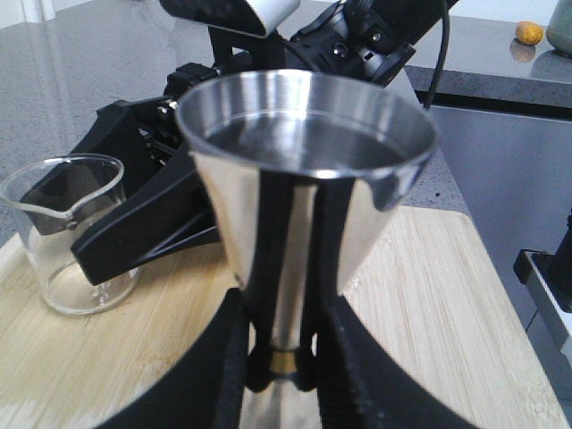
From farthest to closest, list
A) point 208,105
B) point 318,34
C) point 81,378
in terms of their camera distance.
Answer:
1. point 318,34
2. point 81,378
3. point 208,105

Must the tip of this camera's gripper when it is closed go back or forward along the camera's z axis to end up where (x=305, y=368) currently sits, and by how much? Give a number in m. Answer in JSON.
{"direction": "back", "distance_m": 0.028}

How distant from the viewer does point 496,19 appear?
3.936 ft

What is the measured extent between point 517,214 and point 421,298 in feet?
2.366

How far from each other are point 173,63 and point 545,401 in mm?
575

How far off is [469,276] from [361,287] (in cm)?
6.6

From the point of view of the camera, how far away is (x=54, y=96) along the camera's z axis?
0.482 metres

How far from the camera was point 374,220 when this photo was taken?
73 mm

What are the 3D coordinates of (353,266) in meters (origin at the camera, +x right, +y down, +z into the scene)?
(0.013, 0.013, 0.084)

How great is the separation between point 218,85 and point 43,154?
0.339 metres

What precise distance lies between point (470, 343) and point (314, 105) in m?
0.167

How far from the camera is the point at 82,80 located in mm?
529

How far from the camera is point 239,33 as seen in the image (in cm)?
22.7

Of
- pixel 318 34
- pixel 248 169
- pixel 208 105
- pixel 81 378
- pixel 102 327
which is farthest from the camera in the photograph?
pixel 318 34

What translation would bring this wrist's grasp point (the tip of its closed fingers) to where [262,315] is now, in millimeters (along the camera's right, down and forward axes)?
(-5, -7, -21)

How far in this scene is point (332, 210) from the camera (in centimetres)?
6.6

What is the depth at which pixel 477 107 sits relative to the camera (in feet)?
2.507

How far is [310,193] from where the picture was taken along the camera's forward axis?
0.206 feet

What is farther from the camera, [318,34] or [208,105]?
[318,34]

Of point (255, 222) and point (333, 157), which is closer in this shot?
point (255, 222)

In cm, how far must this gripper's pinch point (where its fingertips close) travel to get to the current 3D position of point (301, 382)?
2.3

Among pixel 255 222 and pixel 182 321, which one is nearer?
pixel 255 222

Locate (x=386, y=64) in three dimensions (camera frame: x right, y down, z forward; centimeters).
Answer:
(6.8, -8.9, 29.9)

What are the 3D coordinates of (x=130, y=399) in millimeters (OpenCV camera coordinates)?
(-62, 81, 176)

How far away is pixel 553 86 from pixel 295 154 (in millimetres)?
776

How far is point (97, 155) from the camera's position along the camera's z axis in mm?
210

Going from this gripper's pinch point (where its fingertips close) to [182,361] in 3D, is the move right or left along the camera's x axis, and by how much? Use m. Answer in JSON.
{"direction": "left", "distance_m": 0.018}
